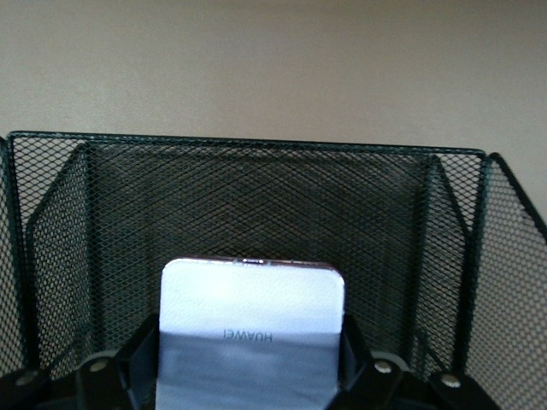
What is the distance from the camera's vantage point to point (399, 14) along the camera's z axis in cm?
22.5

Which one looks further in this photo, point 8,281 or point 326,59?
point 326,59

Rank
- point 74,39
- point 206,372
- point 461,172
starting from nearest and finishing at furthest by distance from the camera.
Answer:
point 206,372, point 461,172, point 74,39

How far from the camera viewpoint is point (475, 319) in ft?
0.576

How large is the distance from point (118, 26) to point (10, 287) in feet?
0.567

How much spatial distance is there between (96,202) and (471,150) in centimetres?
23.7

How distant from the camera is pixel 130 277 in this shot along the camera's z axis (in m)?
0.240

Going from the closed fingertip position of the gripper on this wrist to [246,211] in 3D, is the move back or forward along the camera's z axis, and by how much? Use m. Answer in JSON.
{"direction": "forward", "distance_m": 0.073}

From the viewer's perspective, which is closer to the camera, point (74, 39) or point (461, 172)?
point (461, 172)

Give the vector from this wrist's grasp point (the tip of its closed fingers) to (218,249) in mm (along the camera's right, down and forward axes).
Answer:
(-31, -28, 76)

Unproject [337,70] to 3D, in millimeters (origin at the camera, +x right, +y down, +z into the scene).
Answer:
(43, -94, 229)

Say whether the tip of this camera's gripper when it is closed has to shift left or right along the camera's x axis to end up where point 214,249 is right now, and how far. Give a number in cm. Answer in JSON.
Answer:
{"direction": "left", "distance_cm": 3.3}

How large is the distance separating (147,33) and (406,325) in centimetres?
28.2

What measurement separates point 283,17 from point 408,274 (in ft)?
0.671

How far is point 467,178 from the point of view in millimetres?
194

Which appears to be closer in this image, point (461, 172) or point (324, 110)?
point (461, 172)

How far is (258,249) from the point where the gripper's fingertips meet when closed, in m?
0.082

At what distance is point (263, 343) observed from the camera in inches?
5.19

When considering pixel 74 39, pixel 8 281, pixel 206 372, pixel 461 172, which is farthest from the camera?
pixel 74 39

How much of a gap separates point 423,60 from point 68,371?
31.8 cm

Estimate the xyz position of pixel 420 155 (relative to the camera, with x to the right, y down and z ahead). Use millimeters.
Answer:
(103, -37, 234)

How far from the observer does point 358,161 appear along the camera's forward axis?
0.770ft

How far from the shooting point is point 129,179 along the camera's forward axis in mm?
231

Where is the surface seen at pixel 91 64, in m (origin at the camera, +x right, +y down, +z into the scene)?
(-0.125, -0.096, 0.222)

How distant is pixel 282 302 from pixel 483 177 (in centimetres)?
12.5

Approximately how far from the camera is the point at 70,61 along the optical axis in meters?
0.222

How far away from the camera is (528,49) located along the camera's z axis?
23.1 centimetres
